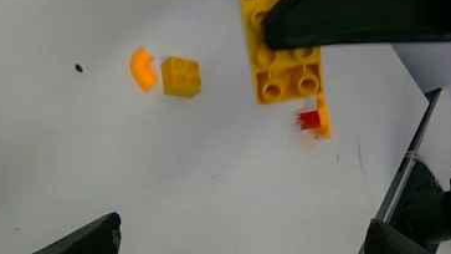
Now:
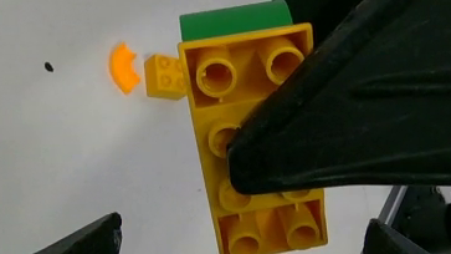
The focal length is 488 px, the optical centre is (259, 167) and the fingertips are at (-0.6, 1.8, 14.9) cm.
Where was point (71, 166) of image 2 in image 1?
[100, 155]
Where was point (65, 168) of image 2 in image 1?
[94, 157]
